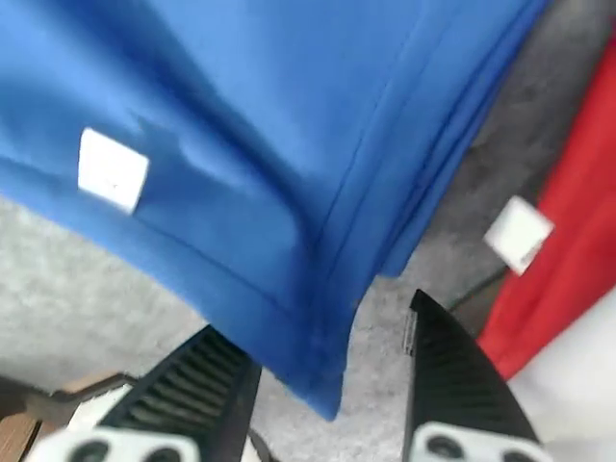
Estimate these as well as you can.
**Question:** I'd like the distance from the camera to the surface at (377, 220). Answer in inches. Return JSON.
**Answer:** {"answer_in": 4.5}

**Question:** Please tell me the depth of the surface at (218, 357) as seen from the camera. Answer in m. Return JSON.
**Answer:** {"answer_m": 0.100}

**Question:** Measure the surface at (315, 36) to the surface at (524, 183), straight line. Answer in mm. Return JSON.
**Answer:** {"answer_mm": 70}

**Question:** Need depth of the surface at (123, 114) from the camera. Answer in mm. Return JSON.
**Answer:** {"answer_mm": 110}

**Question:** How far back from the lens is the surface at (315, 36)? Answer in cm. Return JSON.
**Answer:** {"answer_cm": 9.7}

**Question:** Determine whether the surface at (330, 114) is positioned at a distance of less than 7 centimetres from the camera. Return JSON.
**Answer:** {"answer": false}

